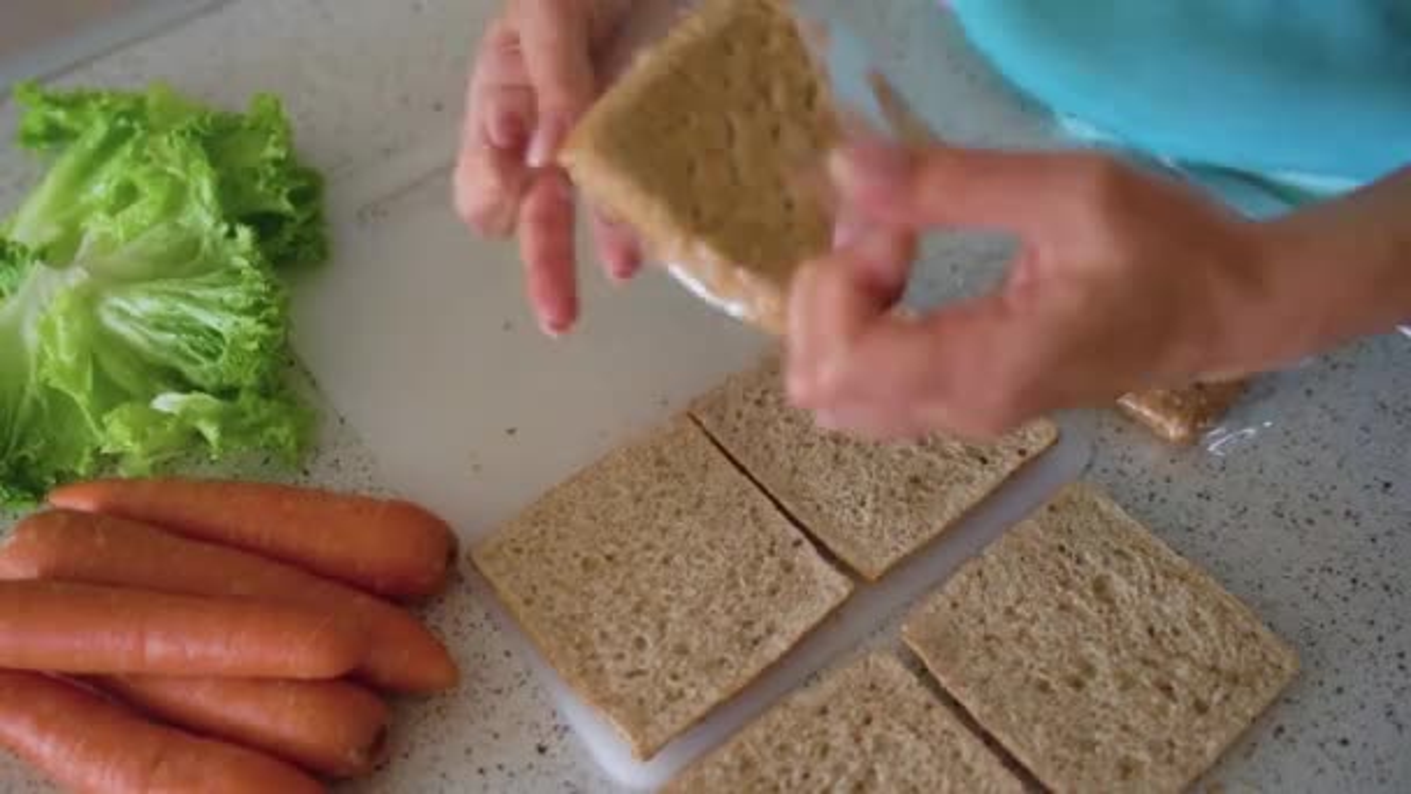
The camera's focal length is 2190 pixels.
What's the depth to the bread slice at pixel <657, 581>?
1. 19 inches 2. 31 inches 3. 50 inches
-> 2
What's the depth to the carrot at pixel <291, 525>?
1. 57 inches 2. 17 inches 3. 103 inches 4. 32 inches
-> 4
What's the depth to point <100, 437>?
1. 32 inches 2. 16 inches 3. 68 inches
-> 1
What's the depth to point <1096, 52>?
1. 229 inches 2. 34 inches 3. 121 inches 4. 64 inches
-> 2
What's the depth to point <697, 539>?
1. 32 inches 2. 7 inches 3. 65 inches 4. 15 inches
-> 1
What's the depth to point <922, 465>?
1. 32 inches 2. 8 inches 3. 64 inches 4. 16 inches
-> 1
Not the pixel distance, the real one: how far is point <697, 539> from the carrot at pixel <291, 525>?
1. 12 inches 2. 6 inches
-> 2
